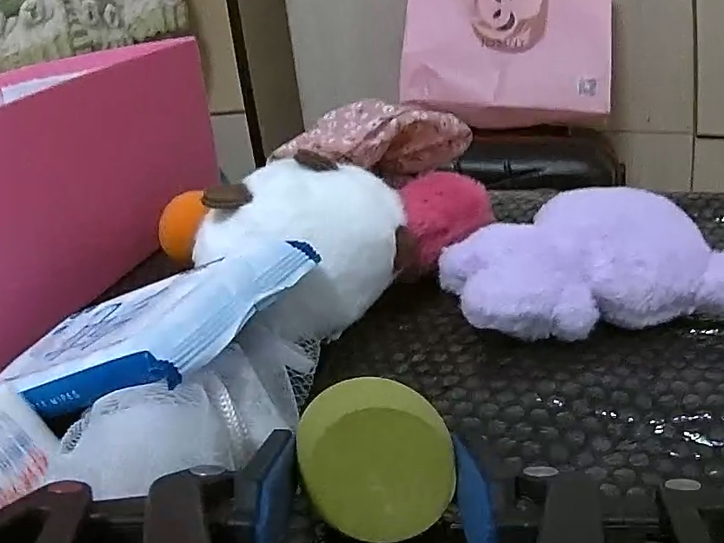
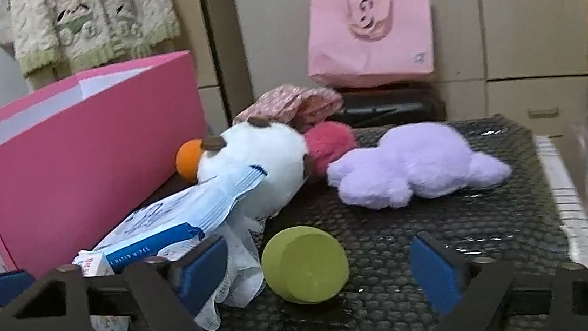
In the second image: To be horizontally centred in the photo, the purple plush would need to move left.
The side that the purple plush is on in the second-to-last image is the right.
